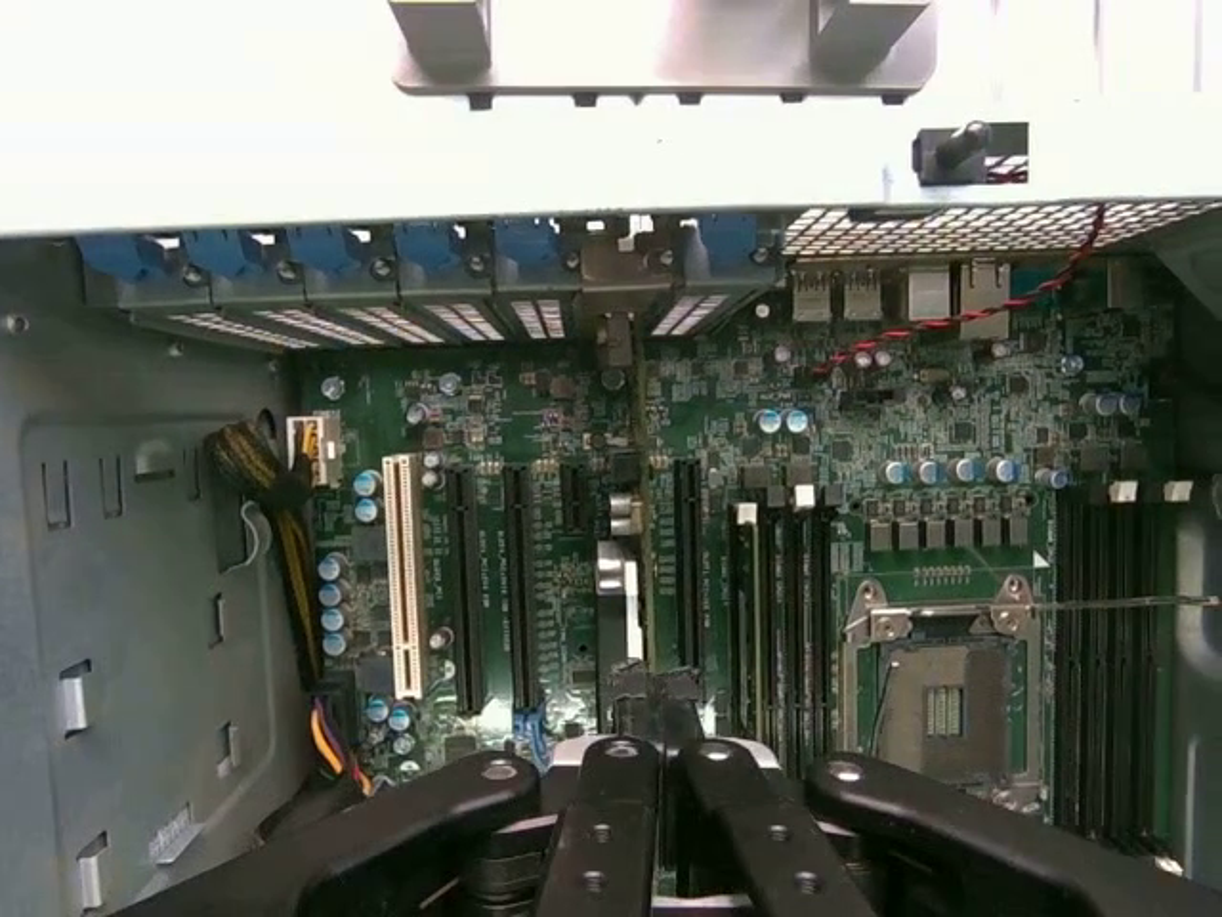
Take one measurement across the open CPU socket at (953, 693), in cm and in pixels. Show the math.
True size ≈ 7.6 cm
Opposite edges: (843, 697), (1040, 691)
Apparent size = √((1040 - 843)² + (697 - 691)²) = 197 px
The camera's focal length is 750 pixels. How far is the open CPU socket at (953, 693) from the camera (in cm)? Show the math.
Distance = focal length · true size / apparent size = 750 · 7.6 / 197 = 28.9 cm
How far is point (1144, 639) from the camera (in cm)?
28.3
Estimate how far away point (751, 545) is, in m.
0.250
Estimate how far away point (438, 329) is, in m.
0.223
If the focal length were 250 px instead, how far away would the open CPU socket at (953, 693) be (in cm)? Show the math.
Distance = focal length · true size / apparent size = 250 · 7.6 / 197 = 9.6 cm
